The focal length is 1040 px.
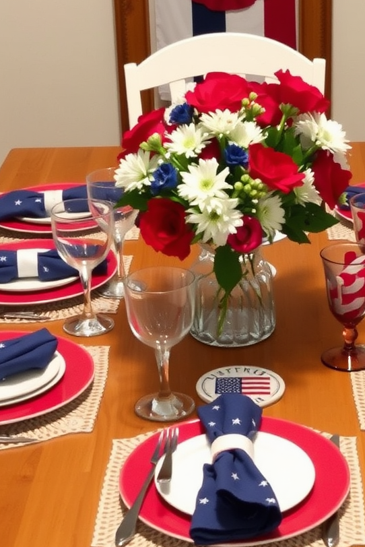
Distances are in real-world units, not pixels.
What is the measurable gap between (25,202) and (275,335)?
600 mm

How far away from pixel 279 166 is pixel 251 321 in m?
0.26

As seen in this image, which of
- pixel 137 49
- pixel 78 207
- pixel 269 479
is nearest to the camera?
pixel 269 479

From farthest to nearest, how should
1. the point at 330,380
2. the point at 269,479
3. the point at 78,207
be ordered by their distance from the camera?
the point at 78,207 → the point at 330,380 → the point at 269,479

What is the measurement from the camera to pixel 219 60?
213 cm

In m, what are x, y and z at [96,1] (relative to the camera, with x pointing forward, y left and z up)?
(3.18, 0.26, 0.84)

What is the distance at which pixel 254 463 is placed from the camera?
3.53 feet

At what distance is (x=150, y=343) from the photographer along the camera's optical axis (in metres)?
1.21

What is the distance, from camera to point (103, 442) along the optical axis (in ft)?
3.99

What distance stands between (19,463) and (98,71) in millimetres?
2235

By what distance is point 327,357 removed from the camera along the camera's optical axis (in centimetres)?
136

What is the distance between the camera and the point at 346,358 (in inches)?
53.4

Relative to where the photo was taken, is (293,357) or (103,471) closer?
(103,471)

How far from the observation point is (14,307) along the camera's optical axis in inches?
61.4

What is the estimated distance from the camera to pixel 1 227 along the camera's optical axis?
71.3 inches

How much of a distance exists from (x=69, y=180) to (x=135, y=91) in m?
0.25

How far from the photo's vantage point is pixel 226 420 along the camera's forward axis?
45.0 inches

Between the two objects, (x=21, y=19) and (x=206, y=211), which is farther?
(x=21, y=19)

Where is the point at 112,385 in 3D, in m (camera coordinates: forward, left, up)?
(1.34, 0.09, -0.14)

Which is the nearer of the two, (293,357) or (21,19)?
(293,357)

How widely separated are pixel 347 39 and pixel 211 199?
7.07ft

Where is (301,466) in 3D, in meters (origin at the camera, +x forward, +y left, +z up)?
(1.12, -0.13, -0.20)

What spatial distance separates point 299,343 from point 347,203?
1.39 feet
